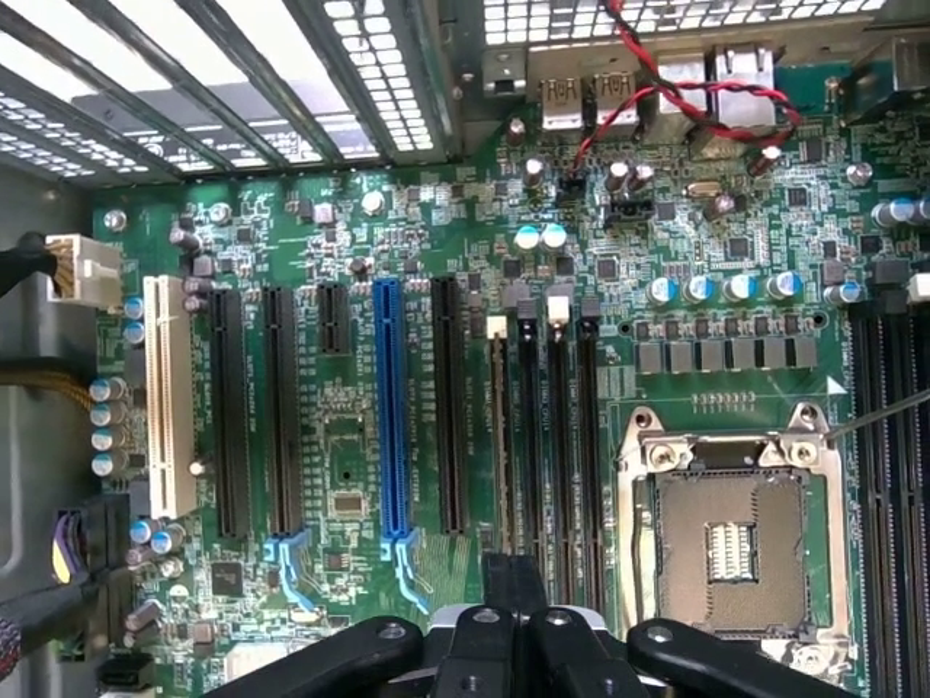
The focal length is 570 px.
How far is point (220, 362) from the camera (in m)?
0.205
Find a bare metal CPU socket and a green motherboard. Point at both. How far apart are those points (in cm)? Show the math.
Bare metal CPU socket: pixel (728, 524), depth ~ 19.9 cm
Green motherboard: pixel (301, 253), depth ~ 21.3 cm
Gap across the image ~ 18.2 cm
Depth gap = 21.3 - 19.9 = 1.4 cm
Straight-line distance = sqrt(gap across the image**2 + depth gap**2) = sqrt(18.2**2 + 1.4**2) = 18.3 cm
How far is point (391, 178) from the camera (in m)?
0.211
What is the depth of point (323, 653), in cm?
8.5
